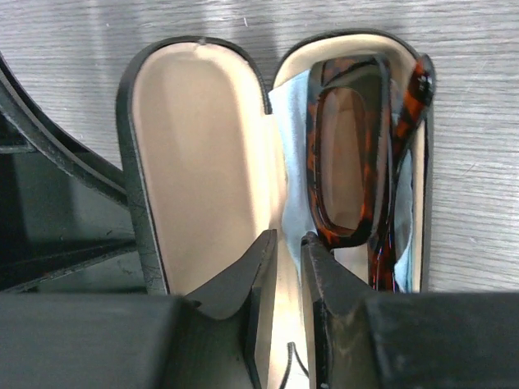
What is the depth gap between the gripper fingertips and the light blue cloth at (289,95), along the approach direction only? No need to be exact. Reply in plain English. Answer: Something like 0.03 m.
